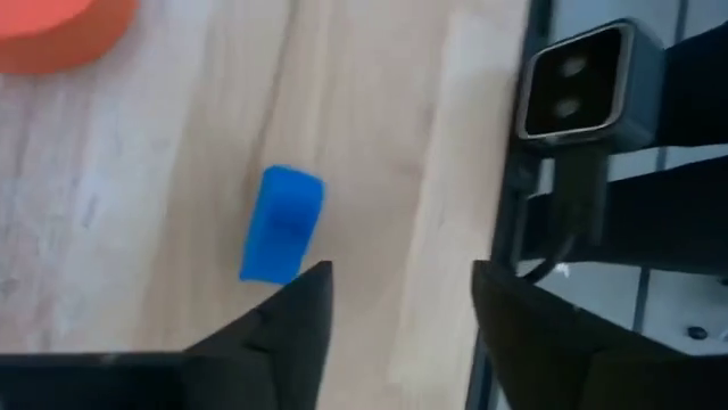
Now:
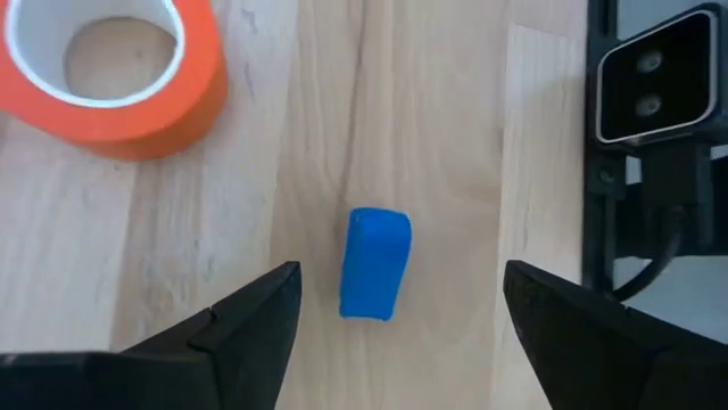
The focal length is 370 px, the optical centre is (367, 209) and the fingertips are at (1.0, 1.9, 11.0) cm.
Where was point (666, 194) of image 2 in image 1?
[569, 194]
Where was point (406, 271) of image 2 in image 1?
[315, 234]
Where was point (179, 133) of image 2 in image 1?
[63, 47]
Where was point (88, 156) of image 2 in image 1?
out of view
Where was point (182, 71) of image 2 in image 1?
out of view
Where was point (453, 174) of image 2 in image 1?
[378, 147]
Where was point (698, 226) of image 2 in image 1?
[591, 228]
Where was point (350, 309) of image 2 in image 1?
[251, 273]
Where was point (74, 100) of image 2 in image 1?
out of view
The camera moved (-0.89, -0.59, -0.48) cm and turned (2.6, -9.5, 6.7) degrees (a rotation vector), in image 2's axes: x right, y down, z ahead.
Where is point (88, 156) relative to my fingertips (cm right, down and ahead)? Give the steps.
In image 1: out of view, so can't triangulate
Depth by eye ≈ 12.1 cm
Right of the camera ≈ -9.3 cm
Down from the camera ≈ -1.7 cm
Offset = (right, down, depth) − fingertips = (-9.3, -1.7, 12.1) − (1.0, 1.9, 11.0) = (-10.3, -3.6, 1.1) cm
Would the fingertips close on that exact spot? no
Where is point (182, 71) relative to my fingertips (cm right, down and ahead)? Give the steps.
In image 1: out of view, so can't triangulate
Depth by eye ≈ 10.7 cm
Right of the camera = (x − centre x) × depth ÷ focal length = (182 − 367) × 10.7 ÷ 370 = -5.3 cm
Down from the camera = (y − centre y) × depth ÷ focal length = (71 − 209) × 10.7 ÷ 370 = -4.0 cm
Offset = (right, down, depth) − fingertips = (-5.3, -4.0, 10.7) − (1.0, 1.9, 11.0) = (-6.3, -5.9, -0.3) cm
Would the fingertips close on that exact spot? no
